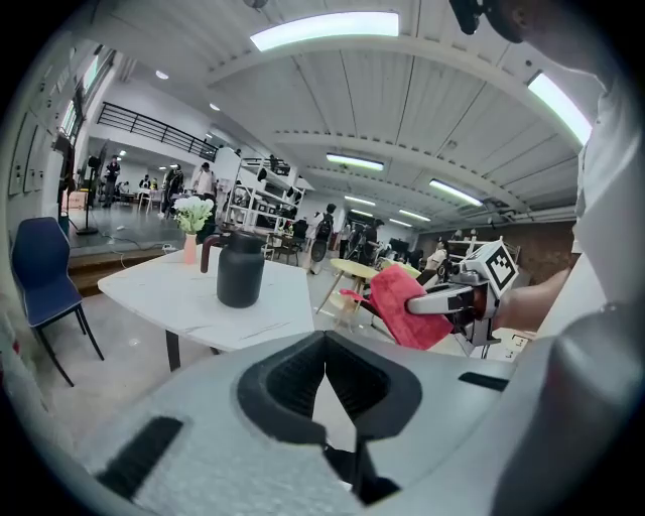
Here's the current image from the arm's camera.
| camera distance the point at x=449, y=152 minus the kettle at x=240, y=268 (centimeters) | 143 |
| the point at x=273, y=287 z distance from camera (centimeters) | 61 |
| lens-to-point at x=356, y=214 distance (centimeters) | 536 |
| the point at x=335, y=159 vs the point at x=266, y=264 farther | point at x=335, y=159 |
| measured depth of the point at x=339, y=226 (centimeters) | 510 |
